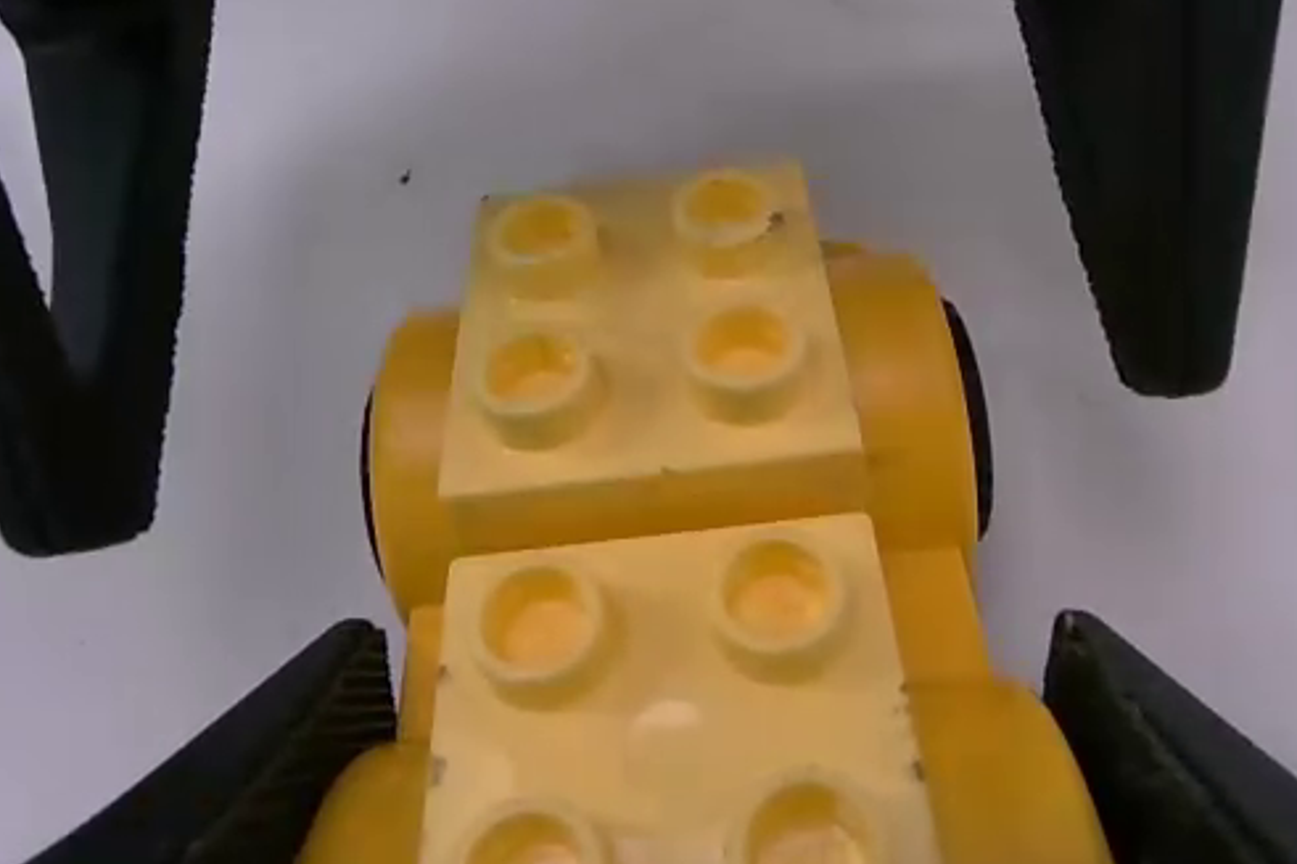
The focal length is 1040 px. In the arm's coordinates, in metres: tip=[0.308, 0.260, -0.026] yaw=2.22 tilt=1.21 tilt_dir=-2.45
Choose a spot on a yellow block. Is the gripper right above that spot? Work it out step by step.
Yellow block: pixel (677, 733)
Going straight down, the gripper lands at: (713, 677)
Offset right in the picture: about 0.000 m
Offset up in the picture: about -0.015 m
Picture right, in the arm's axes = (cos(yaw), sin(yaw)) = (cos(2.22), sin(2.22)) = (-0.605, 0.797)
Picture up, in the arm's axes = (-sin(yaw), cos(yaw)) = (-0.797, -0.605)
Move = offset right * picture right + offset up * picture up = 0.000 * (-0.605, 0.797) + (-0.015) * (-0.797, -0.605) = (0.012, 0.009) m
Goal = tip + move = (0.308, 0.260) + (0.012, 0.009) = (0.320, 0.269) m
Distance to move = sqrt(0.012^2 + 0.009^2) = 0.015 m
Lined up (within 0.02 m)? 0.015 < 0.02, so yes
